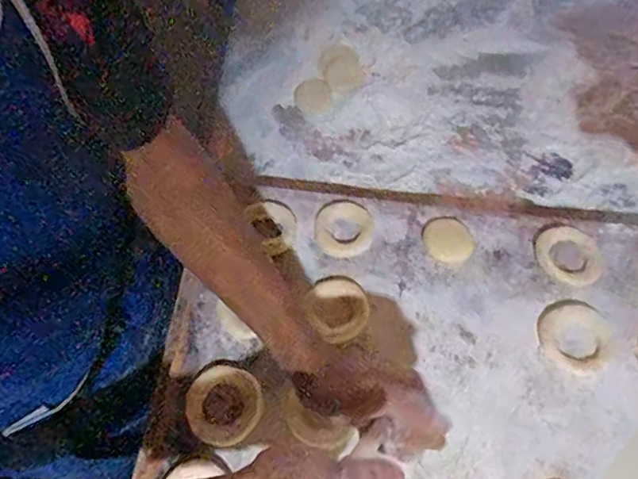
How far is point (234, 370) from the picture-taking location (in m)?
0.453

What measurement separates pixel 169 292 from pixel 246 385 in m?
0.117

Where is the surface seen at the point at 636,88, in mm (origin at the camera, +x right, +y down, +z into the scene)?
(387, -185, 622)

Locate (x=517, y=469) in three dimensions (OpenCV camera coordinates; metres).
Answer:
(0.168, 0.194, 0.431)

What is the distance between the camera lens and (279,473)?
0.976 ft

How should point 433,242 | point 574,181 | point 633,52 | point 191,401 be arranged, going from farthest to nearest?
point 633,52 > point 574,181 > point 433,242 > point 191,401

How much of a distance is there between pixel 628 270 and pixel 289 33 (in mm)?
494

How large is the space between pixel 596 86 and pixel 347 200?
1.199 feet

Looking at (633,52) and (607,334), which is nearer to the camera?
(607,334)

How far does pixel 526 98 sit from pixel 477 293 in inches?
11.26

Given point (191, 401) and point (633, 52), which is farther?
point (633, 52)

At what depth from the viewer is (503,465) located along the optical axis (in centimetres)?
43.3

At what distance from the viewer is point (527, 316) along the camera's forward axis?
483mm

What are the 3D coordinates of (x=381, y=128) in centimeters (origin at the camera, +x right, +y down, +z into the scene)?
(7.5, -13.3, 61.1)

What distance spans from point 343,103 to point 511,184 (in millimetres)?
222

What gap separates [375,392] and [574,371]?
0.734 feet

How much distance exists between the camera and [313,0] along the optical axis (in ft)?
2.373

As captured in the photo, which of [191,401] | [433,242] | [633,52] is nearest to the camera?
[191,401]

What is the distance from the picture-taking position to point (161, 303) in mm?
480

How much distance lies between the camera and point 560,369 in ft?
1.511

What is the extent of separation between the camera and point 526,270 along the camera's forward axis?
50.3 centimetres

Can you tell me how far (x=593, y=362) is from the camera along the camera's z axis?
458 millimetres
